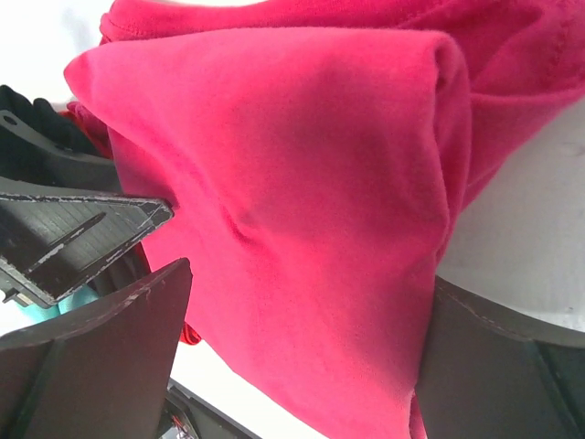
Input: Can you tell how far pixel (281,76) is from the camera? Tell me briefly.
Output: It's about 11.6 centimetres away.
Input: Can you tell how far pixel (318,44) is from the camera? Tell me briefly.
Output: It's about 11.0 centimetres away.
Input: Can you tell how far pixel (164,315) is from the camera? Tell me briefly.
Output: It's about 11.9 centimetres away.
Input: Can you tell how far pixel (497,191) is from the camera? Tell me briefly.
Output: It's about 12.9 centimetres away.
